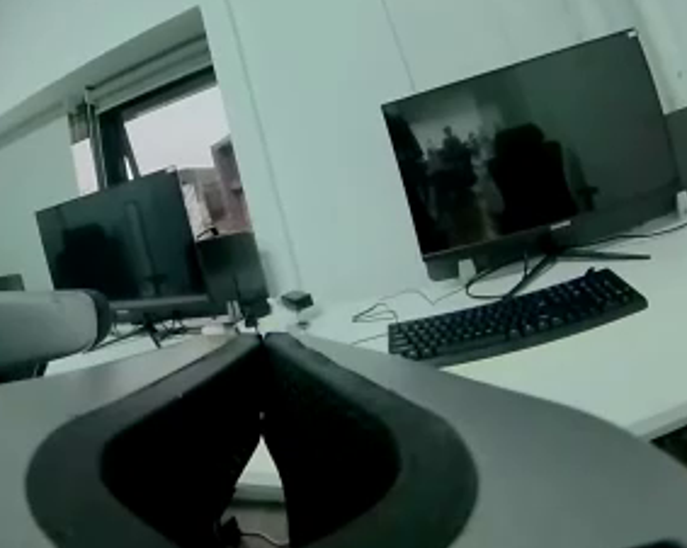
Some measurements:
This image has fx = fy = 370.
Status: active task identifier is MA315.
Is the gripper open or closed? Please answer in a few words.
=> The gripper is closed.
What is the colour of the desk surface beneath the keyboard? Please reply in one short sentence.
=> The desk surface is white.
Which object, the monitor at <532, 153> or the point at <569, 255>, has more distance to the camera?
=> point at <569, 255>
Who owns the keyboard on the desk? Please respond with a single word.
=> Unknown
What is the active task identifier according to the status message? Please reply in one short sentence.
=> The active task identifier is MA315.
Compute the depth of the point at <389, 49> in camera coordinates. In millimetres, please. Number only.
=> 931
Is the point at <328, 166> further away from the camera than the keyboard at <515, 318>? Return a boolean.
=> True
